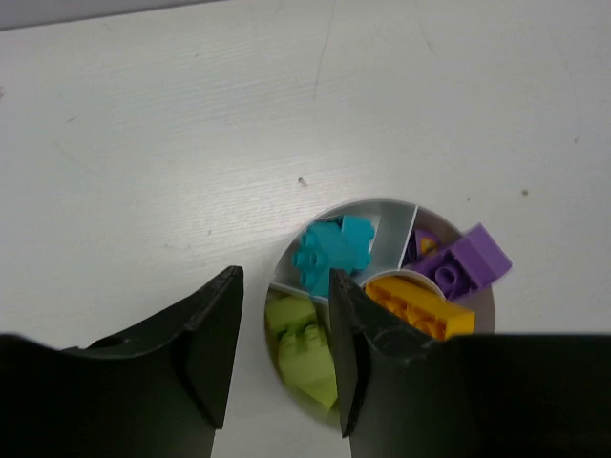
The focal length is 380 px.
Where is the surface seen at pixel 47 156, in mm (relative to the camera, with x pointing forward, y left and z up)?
(294, 199, 61)

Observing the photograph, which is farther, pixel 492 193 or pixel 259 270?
pixel 492 193

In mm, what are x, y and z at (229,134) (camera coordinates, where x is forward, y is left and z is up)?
(308, 56, 81)

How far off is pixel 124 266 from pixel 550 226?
1.203ft

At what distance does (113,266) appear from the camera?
0.30 metres

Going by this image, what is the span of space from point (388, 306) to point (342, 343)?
99mm

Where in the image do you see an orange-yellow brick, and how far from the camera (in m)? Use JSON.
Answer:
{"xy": [421, 303], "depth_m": 0.189}

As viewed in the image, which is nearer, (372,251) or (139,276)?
(372,251)

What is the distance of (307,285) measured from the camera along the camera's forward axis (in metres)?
0.22

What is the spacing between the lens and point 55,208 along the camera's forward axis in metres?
0.29

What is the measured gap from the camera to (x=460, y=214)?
32.3 centimetres

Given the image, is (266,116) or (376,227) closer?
(376,227)

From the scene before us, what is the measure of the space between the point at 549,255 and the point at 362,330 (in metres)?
0.32

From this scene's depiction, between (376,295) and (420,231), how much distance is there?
0.06 meters

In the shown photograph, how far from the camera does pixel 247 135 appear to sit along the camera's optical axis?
1.014ft

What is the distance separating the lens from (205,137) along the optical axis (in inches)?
12.04

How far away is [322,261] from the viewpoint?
0.679ft

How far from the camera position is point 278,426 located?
30.5 cm
